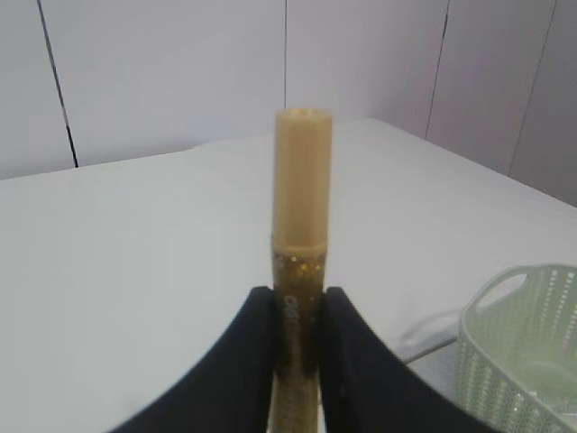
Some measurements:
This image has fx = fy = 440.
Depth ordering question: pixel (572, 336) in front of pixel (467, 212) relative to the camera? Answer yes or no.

Yes.

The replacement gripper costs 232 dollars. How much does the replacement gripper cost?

The replacement gripper costs 232 dollars.

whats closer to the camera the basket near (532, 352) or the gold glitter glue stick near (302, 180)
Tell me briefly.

The gold glitter glue stick.

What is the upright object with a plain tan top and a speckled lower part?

It looks like a glitter glue stick with a tan cap.

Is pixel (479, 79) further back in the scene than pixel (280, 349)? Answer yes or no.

Yes.

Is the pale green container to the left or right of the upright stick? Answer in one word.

Right

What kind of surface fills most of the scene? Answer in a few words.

A plain white surface

